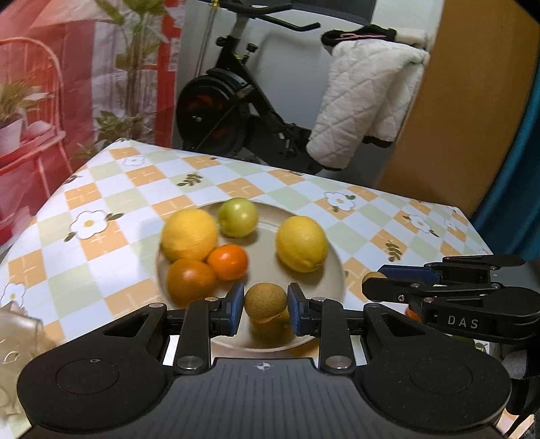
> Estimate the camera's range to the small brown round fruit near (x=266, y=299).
approximately 5.8in
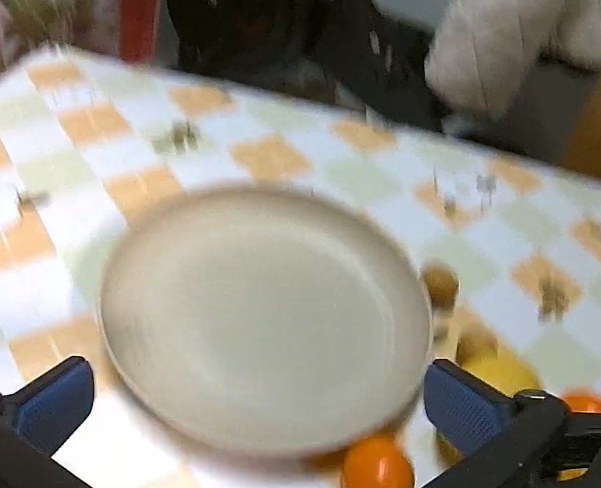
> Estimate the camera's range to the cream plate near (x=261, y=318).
approximately 12.4in
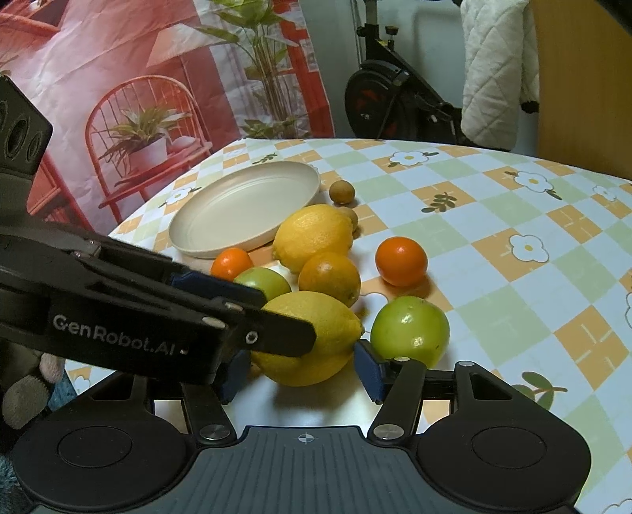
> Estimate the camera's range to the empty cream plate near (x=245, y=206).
approximately 14.5in
